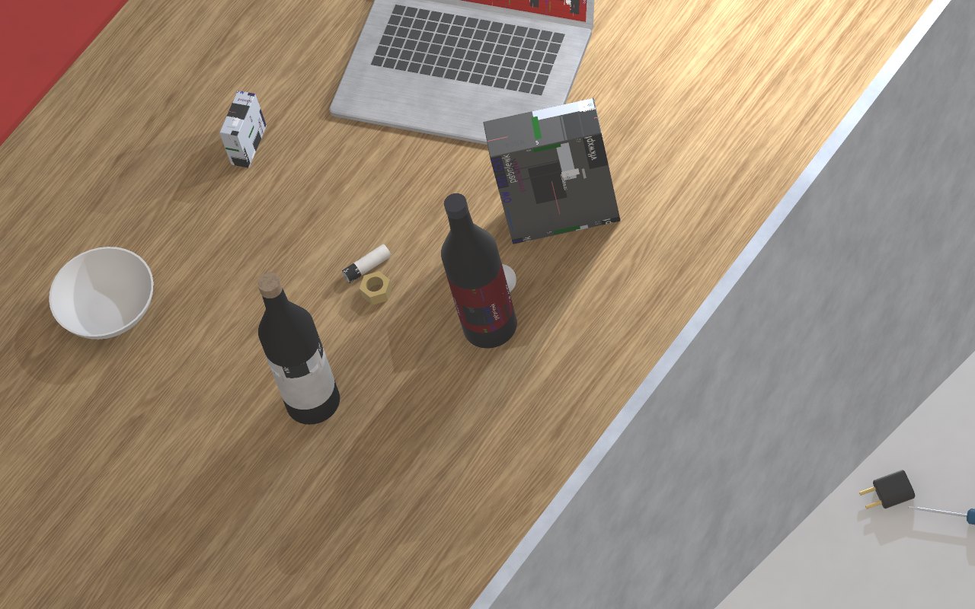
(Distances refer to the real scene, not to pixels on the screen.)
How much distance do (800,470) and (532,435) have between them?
0.455m

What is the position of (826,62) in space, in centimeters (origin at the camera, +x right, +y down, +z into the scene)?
(48.2, -34.5, 518.1)

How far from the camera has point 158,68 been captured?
5360mm

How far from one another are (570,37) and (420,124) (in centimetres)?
25.3

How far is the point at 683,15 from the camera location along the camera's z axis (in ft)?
17.273

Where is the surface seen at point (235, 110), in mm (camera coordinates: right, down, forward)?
(-359, -277, 5193)

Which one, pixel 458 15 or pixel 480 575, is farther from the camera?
pixel 458 15

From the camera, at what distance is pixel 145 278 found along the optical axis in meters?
5.122

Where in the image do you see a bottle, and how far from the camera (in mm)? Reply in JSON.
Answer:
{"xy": [476, 278], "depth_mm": 4862}

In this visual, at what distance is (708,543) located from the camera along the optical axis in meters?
4.983

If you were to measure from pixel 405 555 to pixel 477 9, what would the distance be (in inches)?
35.42

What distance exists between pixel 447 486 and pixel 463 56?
2.325ft

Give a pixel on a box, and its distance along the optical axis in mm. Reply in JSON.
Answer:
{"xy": [551, 170], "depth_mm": 4964}

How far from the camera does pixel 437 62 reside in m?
5.271

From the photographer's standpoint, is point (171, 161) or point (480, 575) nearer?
point (480, 575)

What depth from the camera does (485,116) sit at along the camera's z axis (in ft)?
17.082

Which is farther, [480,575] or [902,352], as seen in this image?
[902,352]

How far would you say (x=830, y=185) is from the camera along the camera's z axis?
4.781 metres

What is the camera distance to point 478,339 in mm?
4992
